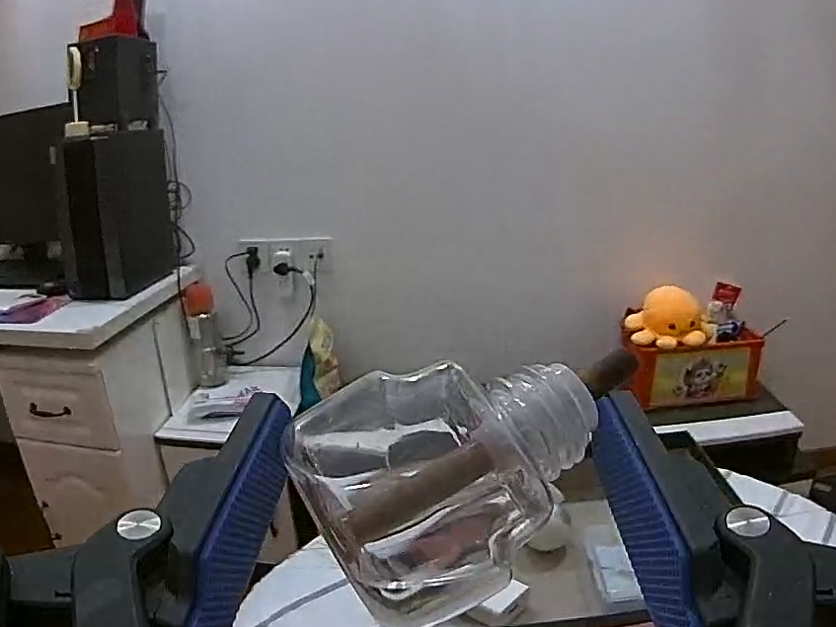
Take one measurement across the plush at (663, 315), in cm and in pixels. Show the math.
Physical size ~ 14.7 cm
Edge pixels: (660, 286), (668, 349)
Apparent size = sqrt((668 - 660)**2 + (349 - 286)**2) = 64 px
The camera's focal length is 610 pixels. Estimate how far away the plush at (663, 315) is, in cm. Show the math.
Distance = focal length * physical size / apparent size = 610 * 14.7 / 64 = 140.1 cm
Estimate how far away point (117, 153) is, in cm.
119.7
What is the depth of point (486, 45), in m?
1.42
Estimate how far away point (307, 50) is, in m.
1.43
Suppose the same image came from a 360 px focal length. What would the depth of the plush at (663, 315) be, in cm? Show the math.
Distance = focal length * physical size / apparent size = 360 * 14.7 / 64 = 82.7 cm
